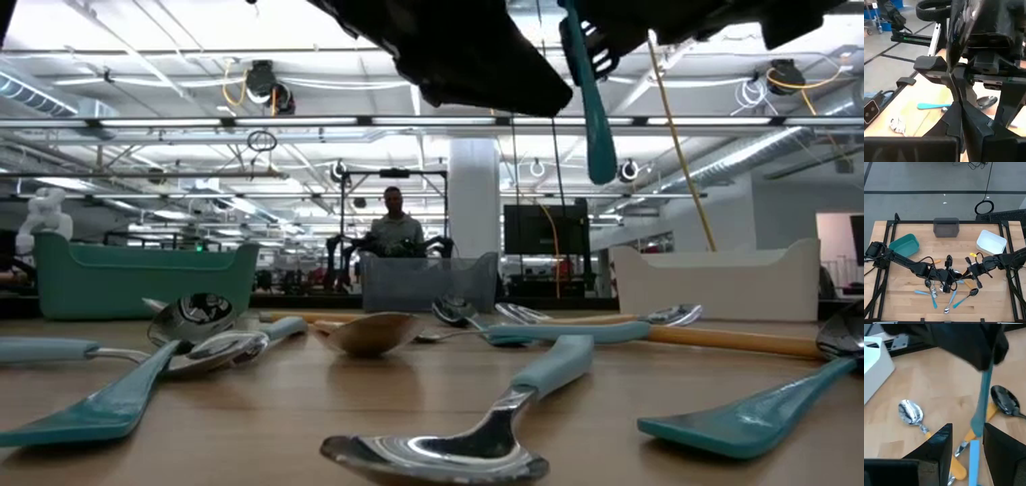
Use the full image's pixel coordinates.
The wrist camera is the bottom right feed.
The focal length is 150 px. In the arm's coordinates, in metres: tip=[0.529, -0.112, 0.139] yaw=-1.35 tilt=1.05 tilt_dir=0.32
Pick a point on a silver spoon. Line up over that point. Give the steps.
Silver spoon: pixel (909, 410)
Going straight down, the gripper lands at: (966, 431)
Error right in the picture: about -0.116 m
Error up in the picture: about 0.120 m
Picture right, in the arm's axes = (cos(yaw), sin(yaw)) = (cos(-1.35), sin(-1.35)) = (0.219, -0.976)
Picture up, in the arm's axes = (-sin(yaw), cos(yaw)) = (0.976, 0.219)
Move = error right * picture right + error up * picture up = -0.116 * (0.219, -0.976) + 0.120 * (0.976, 0.219) = (0.092, 0.139) m
New position = tip + move = (0.529, -0.112) + (0.092, 0.139) = (0.621, 0.027) m
Distance to move = sqrt(0.092^2 + 0.139^2) = 0.167 m
Lined up already (within 0.02 m)? 0.167 >= 0.02, so no
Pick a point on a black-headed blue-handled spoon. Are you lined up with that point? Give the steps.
Black-headed blue-handled spoon: pixel (1006, 400)
Going straight down, the gripper lands at: (966, 431)
Error right in the picture: about 0.065 m
Error up in the picture: about 0.115 m
Picture right, in the arm's axes = (cos(yaw), sin(yaw)) = (cos(-1.35), sin(-1.35)) = (0.219, -0.976)
Picture up, in the arm's axes = (-sin(yaw), cos(yaw)) = (0.976, 0.219)
Move = error right * picture right + error up * picture up = 0.065 * (0.219, -0.976) + 0.115 * (0.976, 0.219) = (0.126, -0.038) m
New position = tip + move = (0.529, -0.112) + (0.126, -0.038) = (0.655, -0.150) m
Distance to move = sqrt(0.126^2 + (-0.038)^2) = 0.132 m
Lined up (within 0.02 m)? 0.132 >= 0.02, so no
